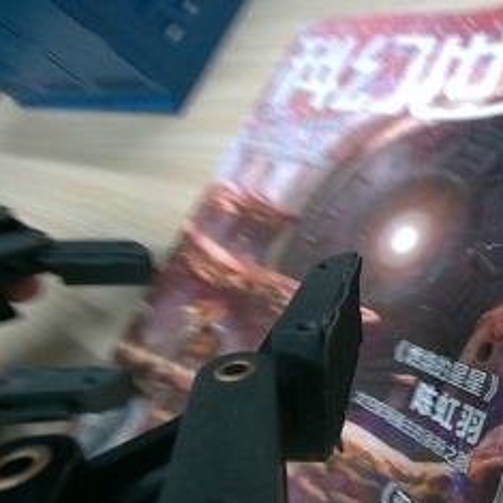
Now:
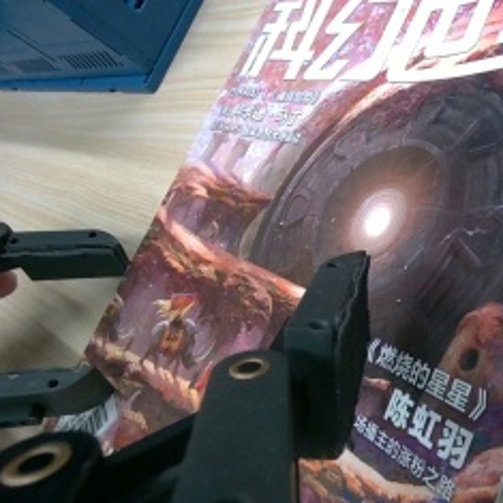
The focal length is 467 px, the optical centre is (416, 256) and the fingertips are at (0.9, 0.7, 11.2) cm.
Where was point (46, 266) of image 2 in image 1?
[81, 272]
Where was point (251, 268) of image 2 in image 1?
[280, 278]
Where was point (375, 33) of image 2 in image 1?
[398, 73]
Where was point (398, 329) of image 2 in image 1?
[424, 331]
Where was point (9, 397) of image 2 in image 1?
[47, 392]
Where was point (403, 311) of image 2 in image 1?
[429, 316]
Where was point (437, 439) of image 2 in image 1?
[456, 422]
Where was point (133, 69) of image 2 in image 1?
[159, 92]
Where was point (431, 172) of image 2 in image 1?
[455, 198]
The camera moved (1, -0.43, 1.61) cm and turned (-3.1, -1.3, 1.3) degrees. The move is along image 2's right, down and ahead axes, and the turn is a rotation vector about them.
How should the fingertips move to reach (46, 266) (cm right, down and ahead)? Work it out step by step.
Match in image 1: (81, 272)
Lens distortion: small
Without the rotation = (81, 272) rotated by (3.1, 1.3, -1.3) degrees = (97, 254)
Disparity in x = 97 − 46 = 51 px
Pixels from centre = 97 − 416 = -319 px
Depth = (focal length × move right − pixels from centre × move ahead) ÷ disparity = (467 × 1 − (-319) × 1.61) ÷ 51 = (467 − (-513.59)) ÷ 51 = 980.59 ÷ 51 = 19.2 cm
Right of the camera ≈ -15.4 cm
Down from the camera ≈ 0.4 cm
From the fingertips = (right, down, depth) − fingertips = (-15.4, 0.4, 19.2) − (0.9, 0.7, 11.2) = (-16.3, -0.3, 8.0) cm
Between the fingers? no
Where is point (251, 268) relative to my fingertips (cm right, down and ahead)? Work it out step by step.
Match in image 1: (280, 278)
Lens distortion: small
Without the rotation = (280, 278) rotated by (3.1, 1.3, -1.3) degrees = (292, 256)
Disparity in x = 292 − 251 = 41 px
Pixels from centre = 292 − 416 = -124 px
Depth = (focal length × move right − pixels from centre × move ahead) ÷ disparity = (467 × 1 − (-124) × 1.61) ÷ 41 = (467 − (-199.64)) ÷ 41 = 666.64 ÷ 41 = 16.3 cm
Right of the camera = (x − centre x) × depth ÷ focal length = (251 − 416) × 16.3 ÷ 467 = -5.8 cm
Down from the camera = (y − centre y) × depth ÷ focal length = (268 − 256) × 16.3 ÷ 467 = 0.4 cm
From the fingertips = (right, down, depth) − fingertips = (-5.8, 0.4, 16.3) − (0.9, 0.7, 11.2) = (-6.7, -0.3, 5.1) cm
Between the fingers? no
